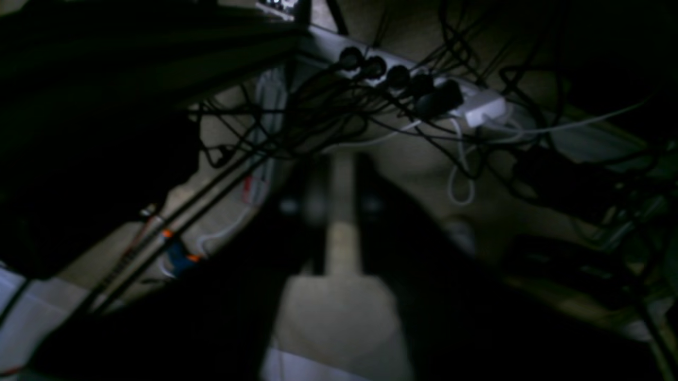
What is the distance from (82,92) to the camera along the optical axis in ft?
0.522

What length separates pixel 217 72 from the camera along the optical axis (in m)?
0.286

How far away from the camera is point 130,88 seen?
0.191 meters

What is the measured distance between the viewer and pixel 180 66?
235 millimetres

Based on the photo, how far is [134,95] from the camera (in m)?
0.195

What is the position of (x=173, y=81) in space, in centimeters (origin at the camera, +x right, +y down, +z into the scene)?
(-13.2, -8.7, 23.0)

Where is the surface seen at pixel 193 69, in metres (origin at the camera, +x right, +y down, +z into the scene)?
(-0.127, -0.106, 0.252)

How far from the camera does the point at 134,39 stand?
192 millimetres

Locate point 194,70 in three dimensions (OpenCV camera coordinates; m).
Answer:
(-0.127, -0.106, 0.253)

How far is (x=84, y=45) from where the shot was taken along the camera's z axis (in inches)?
6.23

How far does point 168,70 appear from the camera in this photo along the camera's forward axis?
223 mm

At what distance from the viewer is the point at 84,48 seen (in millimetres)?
158
